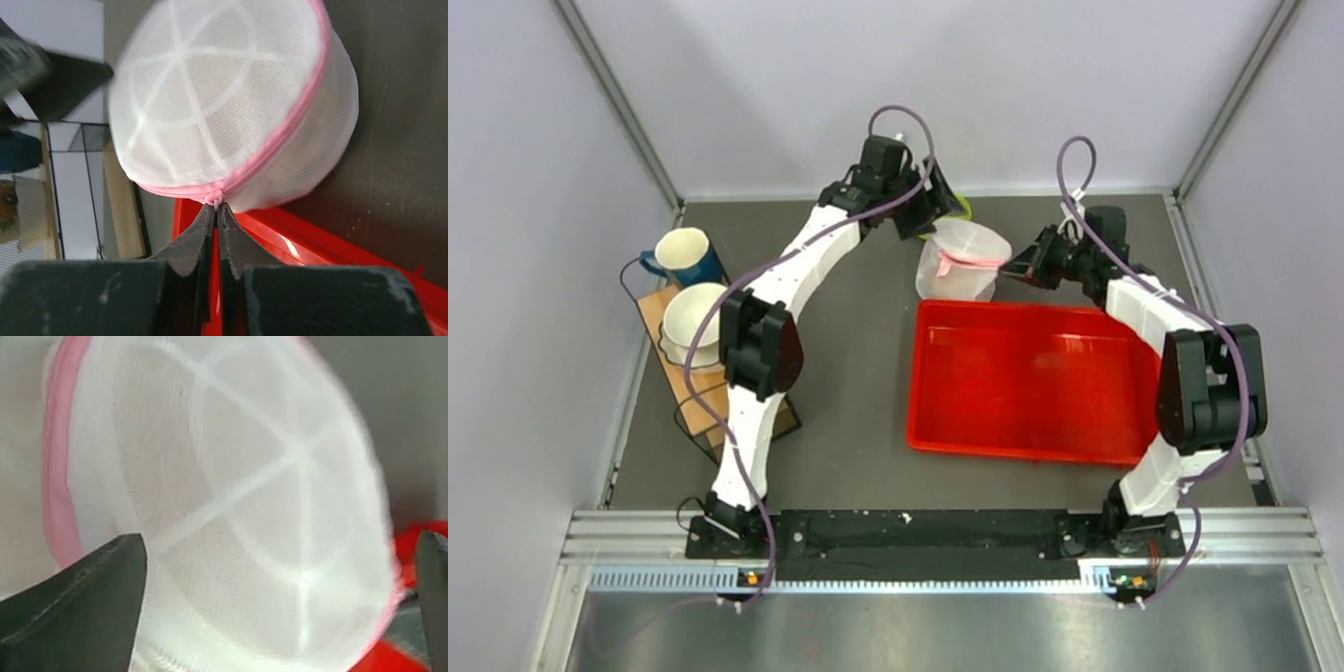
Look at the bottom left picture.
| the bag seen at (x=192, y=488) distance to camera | 7.6 in |
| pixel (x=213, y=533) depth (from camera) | 7.5 in |
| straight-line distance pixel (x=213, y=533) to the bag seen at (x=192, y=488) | 0.6 in |
